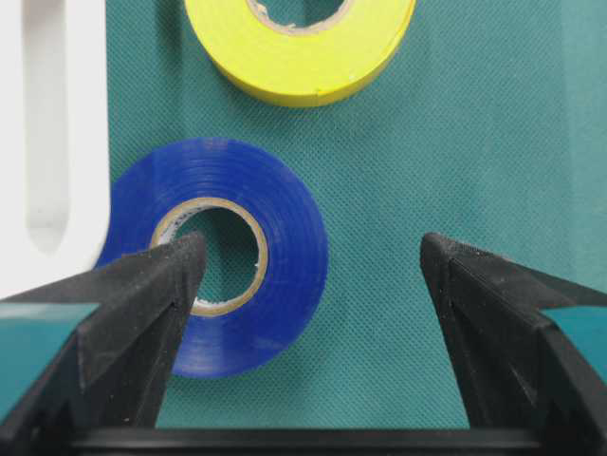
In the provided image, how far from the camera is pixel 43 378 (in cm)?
9.1

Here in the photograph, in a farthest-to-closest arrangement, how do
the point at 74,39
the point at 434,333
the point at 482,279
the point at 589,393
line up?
the point at 434,333 → the point at 74,39 → the point at 482,279 → the point at 589,393

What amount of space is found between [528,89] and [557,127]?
0.016 m

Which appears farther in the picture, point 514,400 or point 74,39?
point 74,39

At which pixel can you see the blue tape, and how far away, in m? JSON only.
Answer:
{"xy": [285, 275], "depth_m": 0.187}

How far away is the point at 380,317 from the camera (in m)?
0.203

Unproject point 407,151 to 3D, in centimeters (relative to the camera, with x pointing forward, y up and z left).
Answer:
(20.6, 2.5, -3.8)

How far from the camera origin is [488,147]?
0.205m

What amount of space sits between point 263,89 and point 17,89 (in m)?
0.087

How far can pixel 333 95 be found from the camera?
196mm

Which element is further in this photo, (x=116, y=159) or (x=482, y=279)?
(x=116, y=159)

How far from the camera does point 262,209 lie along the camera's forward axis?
0.618 ft

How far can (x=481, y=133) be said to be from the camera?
8.10 inches

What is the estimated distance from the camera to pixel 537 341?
9.2 cm

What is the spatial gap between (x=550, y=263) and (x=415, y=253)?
0.045m

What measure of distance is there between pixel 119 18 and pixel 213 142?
6.2 cm

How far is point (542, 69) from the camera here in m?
0.206

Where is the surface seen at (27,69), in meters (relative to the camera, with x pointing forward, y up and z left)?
(0.208, 0.053, 0.092)
